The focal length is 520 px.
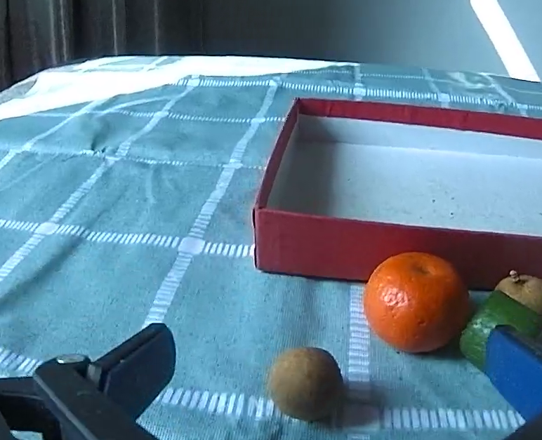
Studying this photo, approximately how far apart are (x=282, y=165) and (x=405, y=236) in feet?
0.394

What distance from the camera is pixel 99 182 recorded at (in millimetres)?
346

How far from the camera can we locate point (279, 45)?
4.297 ft

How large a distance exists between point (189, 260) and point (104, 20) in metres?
0.898

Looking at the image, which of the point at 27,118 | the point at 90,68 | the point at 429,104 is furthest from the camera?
the point at 90,68

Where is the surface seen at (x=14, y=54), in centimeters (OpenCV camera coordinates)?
(-47.4, -29.3, 83.9)

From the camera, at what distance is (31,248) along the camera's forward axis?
10.72 inches

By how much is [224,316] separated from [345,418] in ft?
0.247

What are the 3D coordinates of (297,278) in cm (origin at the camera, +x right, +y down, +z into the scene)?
(1.2, 2.8, 25.3)

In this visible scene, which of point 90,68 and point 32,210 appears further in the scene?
point 90,68

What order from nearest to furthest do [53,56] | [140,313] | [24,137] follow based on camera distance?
[140,313] < [24,137] < [53,56]

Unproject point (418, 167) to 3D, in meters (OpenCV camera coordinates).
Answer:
(0.105, -0.038, 0.364)

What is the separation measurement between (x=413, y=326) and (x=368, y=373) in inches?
1.02

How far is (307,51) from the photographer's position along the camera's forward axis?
128.9 centimetres

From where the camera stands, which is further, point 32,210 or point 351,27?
point 351,27

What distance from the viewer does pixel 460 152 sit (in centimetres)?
39.0

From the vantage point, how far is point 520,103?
546 mm

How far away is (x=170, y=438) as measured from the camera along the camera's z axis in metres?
0.166

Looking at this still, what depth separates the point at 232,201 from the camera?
1.067 ft

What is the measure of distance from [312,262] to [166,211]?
0.108 meters

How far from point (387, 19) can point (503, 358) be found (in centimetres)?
119.0

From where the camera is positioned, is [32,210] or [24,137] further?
[24,137]

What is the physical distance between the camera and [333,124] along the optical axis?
401mm
